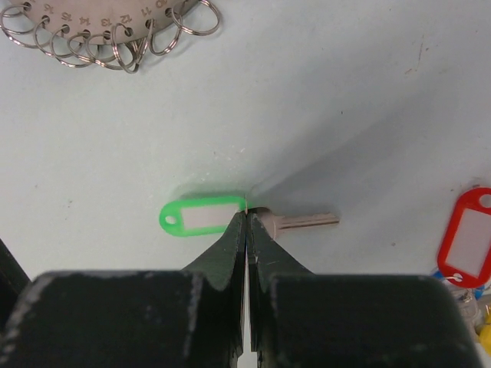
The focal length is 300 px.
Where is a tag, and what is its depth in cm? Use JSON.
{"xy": [464, 254], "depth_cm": 14.2}
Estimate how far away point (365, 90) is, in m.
0.143
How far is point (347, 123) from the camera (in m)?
0.147
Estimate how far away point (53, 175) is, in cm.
17.3
